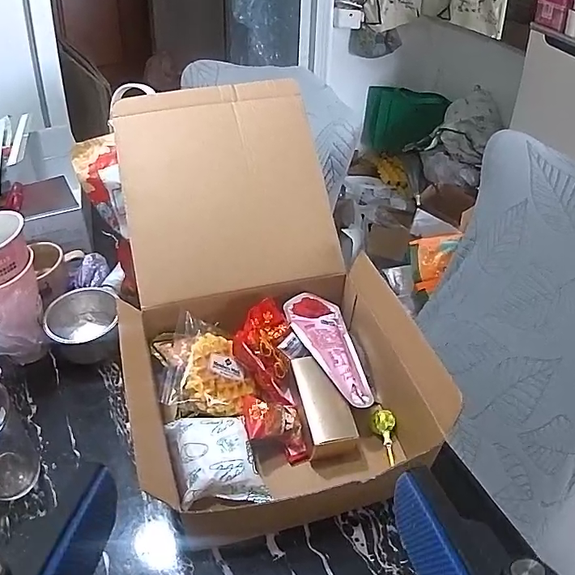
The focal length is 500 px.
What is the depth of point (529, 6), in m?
2.010
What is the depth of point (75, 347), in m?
0.524
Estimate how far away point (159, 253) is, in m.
0.508
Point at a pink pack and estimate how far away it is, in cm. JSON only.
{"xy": [330, 342], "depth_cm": 50.7}
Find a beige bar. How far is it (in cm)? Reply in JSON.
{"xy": [322, 411], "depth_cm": 46.1}
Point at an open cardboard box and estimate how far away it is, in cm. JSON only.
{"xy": [414, 382], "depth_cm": 44.1}
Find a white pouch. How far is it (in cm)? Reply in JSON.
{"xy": [217, 451], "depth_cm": 43.4}
